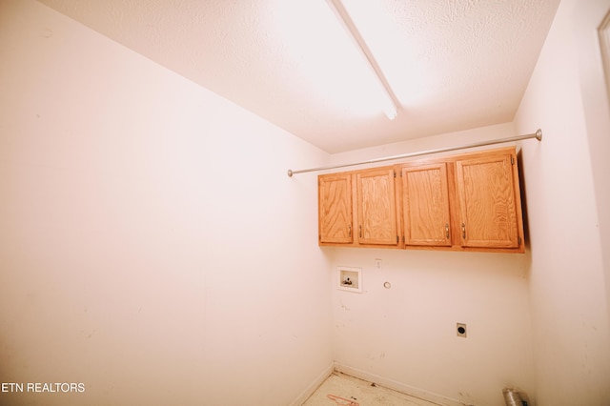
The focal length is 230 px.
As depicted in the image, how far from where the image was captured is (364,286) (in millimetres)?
2678

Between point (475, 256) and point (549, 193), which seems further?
point (475, 256)

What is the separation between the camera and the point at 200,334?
1.46 m

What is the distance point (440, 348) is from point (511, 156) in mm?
1881

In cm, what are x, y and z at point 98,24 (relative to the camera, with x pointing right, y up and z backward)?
(-98, 85, -108)

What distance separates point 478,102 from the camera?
1790mm

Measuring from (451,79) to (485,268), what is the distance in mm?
1723

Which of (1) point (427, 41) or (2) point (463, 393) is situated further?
(2) point (463, 393)

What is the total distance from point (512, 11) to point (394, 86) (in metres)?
0.64

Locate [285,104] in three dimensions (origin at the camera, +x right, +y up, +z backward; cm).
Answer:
(-16, 79, -182)

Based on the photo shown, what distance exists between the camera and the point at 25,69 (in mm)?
928

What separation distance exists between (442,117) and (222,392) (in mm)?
2769

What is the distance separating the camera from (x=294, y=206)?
240 centimetres

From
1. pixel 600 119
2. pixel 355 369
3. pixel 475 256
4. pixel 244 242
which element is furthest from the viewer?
pixel 355 369

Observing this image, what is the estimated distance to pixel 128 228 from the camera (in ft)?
3.89

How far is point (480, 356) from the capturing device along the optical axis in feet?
6.88

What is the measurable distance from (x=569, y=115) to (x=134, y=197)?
209cm

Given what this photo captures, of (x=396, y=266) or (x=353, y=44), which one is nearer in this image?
(x=353, y=44)

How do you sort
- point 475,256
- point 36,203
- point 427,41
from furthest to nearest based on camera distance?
1. point 475,256
2. point 427,41
3. point 36,203

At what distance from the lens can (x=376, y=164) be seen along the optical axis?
2.71 m

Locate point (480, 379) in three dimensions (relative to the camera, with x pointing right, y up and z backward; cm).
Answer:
(160, -161, -208)

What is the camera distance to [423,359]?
2311 millimetres

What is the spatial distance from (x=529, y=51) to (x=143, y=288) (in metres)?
2.47
